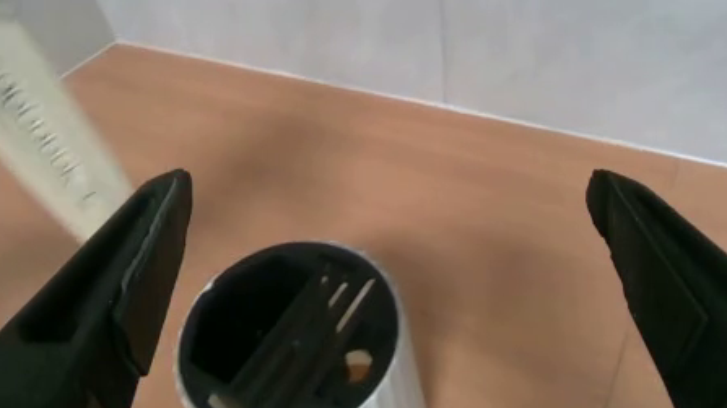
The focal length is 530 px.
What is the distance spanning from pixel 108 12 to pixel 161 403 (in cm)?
90.5

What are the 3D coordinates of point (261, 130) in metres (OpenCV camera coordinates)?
(-0.164, -0.118, 0.849)

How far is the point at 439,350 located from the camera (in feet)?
1.705

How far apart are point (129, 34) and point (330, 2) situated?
1.909 feet

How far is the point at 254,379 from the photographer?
0.316 metres

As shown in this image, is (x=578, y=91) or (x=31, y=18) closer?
(x=578, y=91)

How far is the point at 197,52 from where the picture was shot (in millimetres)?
1051

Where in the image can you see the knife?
(7, 85)

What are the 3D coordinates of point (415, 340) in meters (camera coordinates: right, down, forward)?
(0.051, 0.135, 0.529)

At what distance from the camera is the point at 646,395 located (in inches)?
18.02

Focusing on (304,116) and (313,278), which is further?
(304,116)

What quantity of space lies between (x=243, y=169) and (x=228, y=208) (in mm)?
83

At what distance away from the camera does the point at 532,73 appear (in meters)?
0.691

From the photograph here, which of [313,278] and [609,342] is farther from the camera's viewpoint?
[609,342]

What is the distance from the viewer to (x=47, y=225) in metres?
0.764

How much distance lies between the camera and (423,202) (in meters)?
0.671

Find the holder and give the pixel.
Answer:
(300, 361)

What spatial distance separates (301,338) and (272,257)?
0.066m

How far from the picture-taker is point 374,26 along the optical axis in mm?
774
